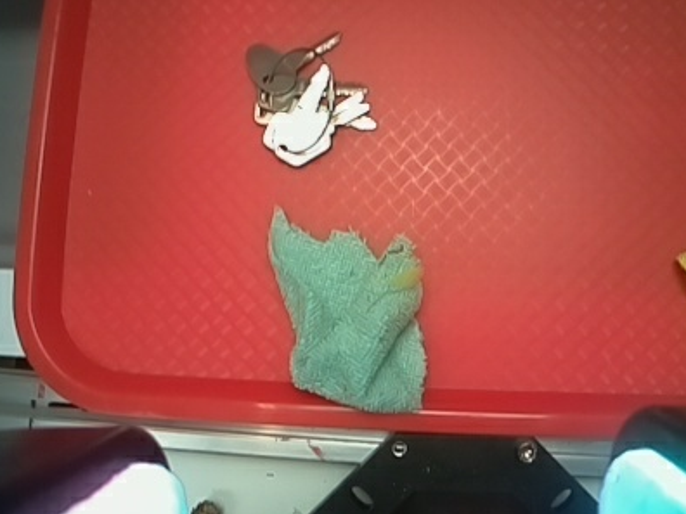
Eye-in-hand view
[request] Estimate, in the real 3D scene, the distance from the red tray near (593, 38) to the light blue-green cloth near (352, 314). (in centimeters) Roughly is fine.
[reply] ~19cm.
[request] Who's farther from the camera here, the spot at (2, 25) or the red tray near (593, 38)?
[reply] The spot at (2, 25).
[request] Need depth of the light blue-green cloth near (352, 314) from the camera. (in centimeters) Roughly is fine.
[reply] ~26cm.
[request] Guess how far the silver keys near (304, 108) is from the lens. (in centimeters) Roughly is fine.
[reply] ~29cm.
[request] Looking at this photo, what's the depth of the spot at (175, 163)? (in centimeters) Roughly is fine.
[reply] ~29cm.
